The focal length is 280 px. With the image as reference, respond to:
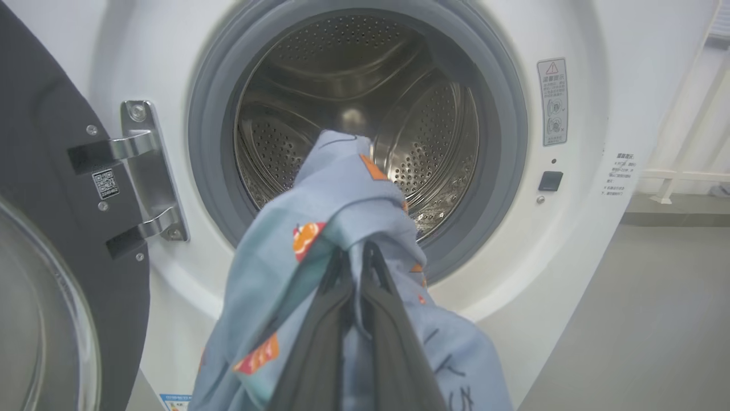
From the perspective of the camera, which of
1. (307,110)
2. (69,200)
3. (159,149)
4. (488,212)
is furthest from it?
(307,110)

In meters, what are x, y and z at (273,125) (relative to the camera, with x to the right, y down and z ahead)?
(-0.181, -0.189, 0.549)

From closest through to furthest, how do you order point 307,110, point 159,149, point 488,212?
point 159,149
point 488,212
point 307,110

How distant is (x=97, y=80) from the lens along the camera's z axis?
0.684 ft

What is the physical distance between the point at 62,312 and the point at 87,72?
0.579ft

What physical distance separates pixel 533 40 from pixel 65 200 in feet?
1.227

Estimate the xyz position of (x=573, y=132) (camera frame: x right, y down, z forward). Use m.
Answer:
(0.206, -0.089, 0.272)

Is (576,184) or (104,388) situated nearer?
(104,388)

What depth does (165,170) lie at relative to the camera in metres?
0.255

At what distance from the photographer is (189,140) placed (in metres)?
0.247

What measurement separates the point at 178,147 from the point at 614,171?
0.423 metres

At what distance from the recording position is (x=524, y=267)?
33.5cm

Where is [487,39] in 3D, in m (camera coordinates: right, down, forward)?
(0.102, -0.152, 0.228)

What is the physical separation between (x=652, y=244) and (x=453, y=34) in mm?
1405

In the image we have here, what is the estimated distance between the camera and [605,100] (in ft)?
0.803

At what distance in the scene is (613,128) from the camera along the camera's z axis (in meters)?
0.255

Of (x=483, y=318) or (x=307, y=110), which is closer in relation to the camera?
(x=483, y=318)

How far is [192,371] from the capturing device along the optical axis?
36.3 centimetres

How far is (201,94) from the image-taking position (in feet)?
0.754

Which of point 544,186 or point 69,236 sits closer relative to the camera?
point 69,236

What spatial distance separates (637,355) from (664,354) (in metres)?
0.080

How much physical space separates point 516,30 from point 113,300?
0.398m

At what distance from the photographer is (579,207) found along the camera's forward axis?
0.972 ft
